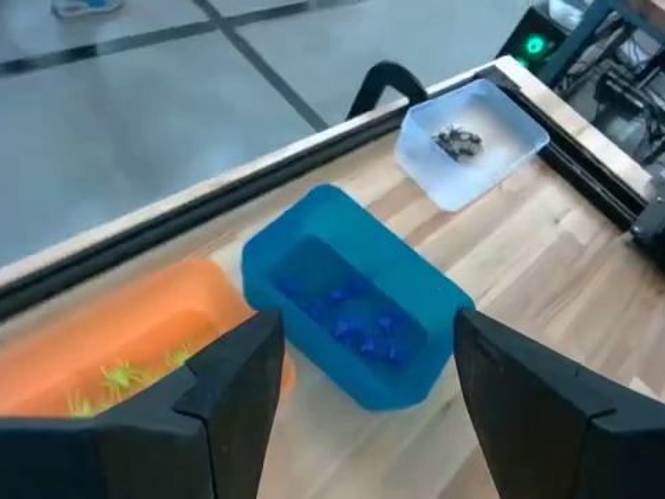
The distance separating the surface at [108, 143] and the surface at [345, 22] is roughly 1.46 m.
Between the surface at [94, 212] and the surface at [381, 208], the nearer to the camera turns out to be the surface at [381, 208].
The surface at [381, 208] lies at a distance from the surface at [622, 283] of about 0.34 m.
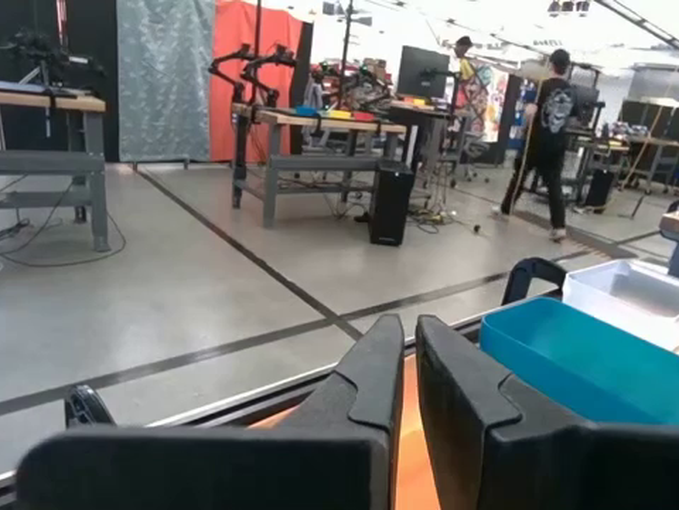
The distance separating the surface at [343, 143] and the grey patterned curtain at [164, 71] is roughly 2.04 m.
Between the surface at [343, 143] and the surface at [217, 133], the nearer to the camera turns out to be the surface at [343, 143].
The surface at [365, 101] lies at a distance from the surface at [217, 133] of about 1.92 m.
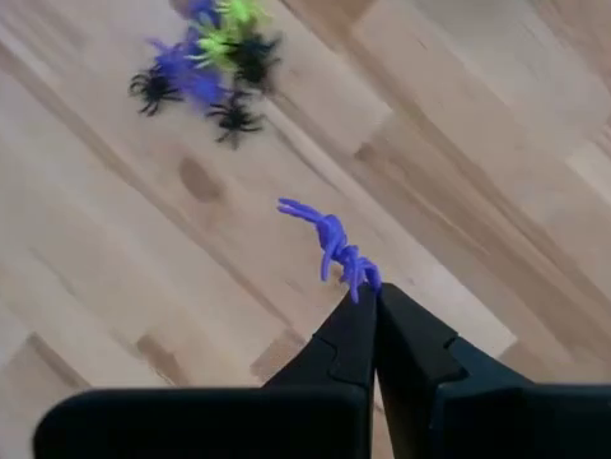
The distance separating the surface at [569, 348] and the surface at [260, 383] is roughly 0.19 m.
Between the surface at [420, 370] and the surface at [260, 383], the nearer to the camera turns out to be the surface at [420, 370].
The surface at [420, 370] lies at a distance from the surface at [203, 304] of about 0.22 m.
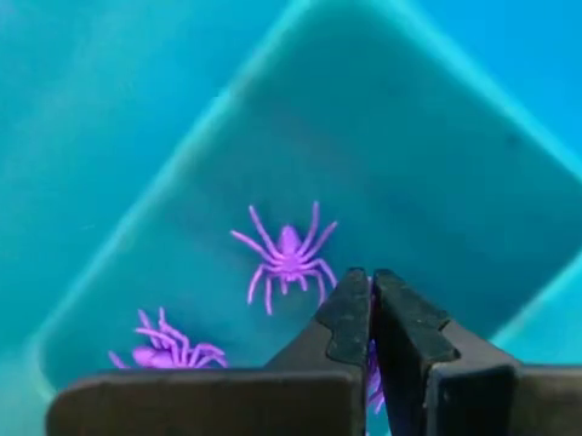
The distance separating the surface at [574, 254] and the surface at [315, 204] is roughly 0.08 m.
Between the surface at [574, 254] and the surface at [133, 208], the nearer to the camera turns out to be the surface at [574, 254].
The surface at [133, 208] lies at a distance from the surface at [558, 158] of about 0.13 m.
